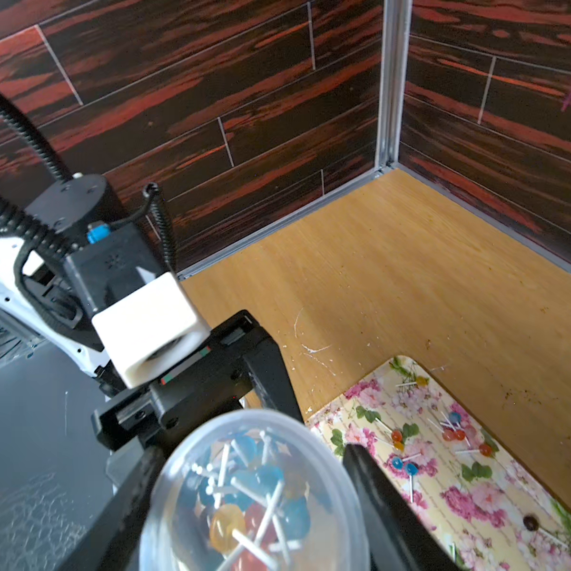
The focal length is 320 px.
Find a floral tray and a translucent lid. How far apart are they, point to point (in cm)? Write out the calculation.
Floral tray: at (485, 508), depth ~ 38.5 cm
Translucent lid: at (266, 470), depth ~ 8.9 cm
Difference across the image ~ 35.0 cm
Depth difference = 38.5 - 8.9 = 29.6 cm
Distance = sqrt(difference across the image**2 + depth difference**2) = sqrt(35.0**2 + 29.6**2) = 45.8 cm
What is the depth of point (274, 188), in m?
0.821
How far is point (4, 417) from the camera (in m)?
0.662
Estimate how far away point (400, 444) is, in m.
0.446
